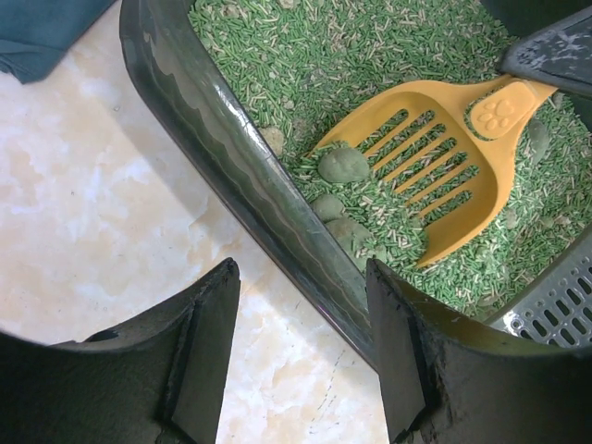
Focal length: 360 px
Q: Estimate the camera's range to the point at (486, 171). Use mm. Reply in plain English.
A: The distance from the camera to the point at (486, 171) is 202 millimetres.
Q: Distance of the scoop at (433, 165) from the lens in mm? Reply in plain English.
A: The camera sees the scoop at (433, 165) at a depth of 230 millimetres.
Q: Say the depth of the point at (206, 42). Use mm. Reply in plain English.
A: The scene depth at the point at (206, 42) is 221 millimetres.
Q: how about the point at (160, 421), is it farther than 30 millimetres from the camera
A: Yes
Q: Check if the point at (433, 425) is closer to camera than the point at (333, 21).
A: Yes
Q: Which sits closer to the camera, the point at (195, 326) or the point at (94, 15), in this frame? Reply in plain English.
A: Of the two, the point at (195, 326) and the point at (94, 15), the one nearest the camera is the point at (195, 326).
